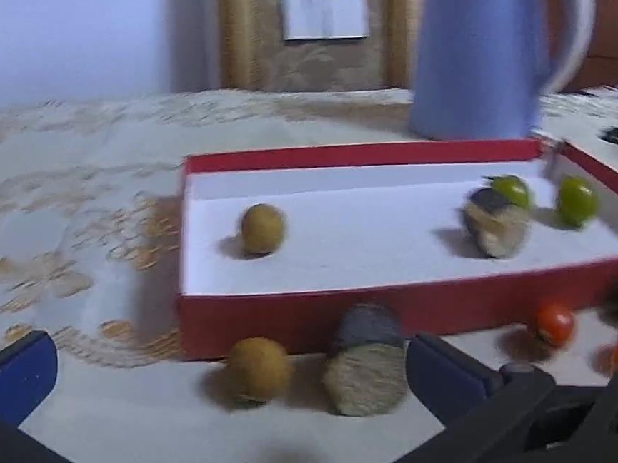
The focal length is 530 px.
Prompt: Seen from the camera, does the blue kettle have to move closer or farther to get over to the brown round fruit at column 261, row 223?
Response: Closer

Prompt: Move the blue kettle, not the camera: which way, horizontally, gets it centred in the image?
Response: Left

Prompt: If the gripper fingers can only open to 0.6 in, is the brown round fruit at column 261, row 223 too wide to fit between them? (Y/N)
Response: Y

Prompt: Taking the tray at column 373, row 214 as the fixed target, in which direction, right or left, must the blue kettle travel within the frame?
Response: Left

Prompt: Express, in the camera's frame, the shift needed to bring the brown round fruit at column 261, row 223 to the location of the tray at column 373, row 214: left/right, up/down, forward/back. (in inches)
Response: 3 in to the right, 0 in up and 2 in forward

Prompt: vertically in the picture, does the tray at column 373, row 214 go down or up to reach the blue kettle?
Response: Up

